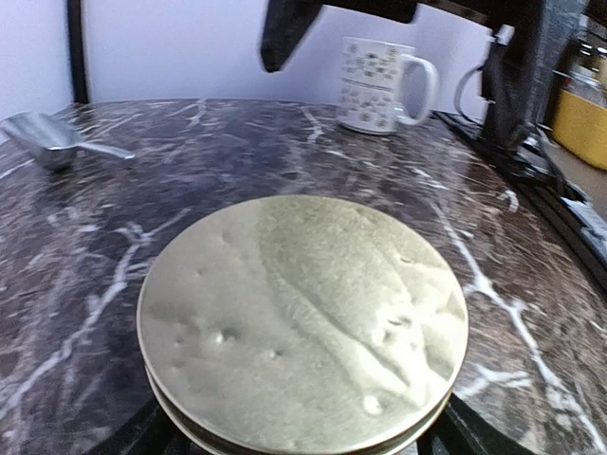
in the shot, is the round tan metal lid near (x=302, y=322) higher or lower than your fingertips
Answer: The round tan metal lid near (x=302, y=322) is higher in the shot.
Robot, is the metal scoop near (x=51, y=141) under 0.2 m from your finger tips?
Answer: No
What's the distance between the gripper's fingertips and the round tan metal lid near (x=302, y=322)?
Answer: 0.042 m in a straight line.
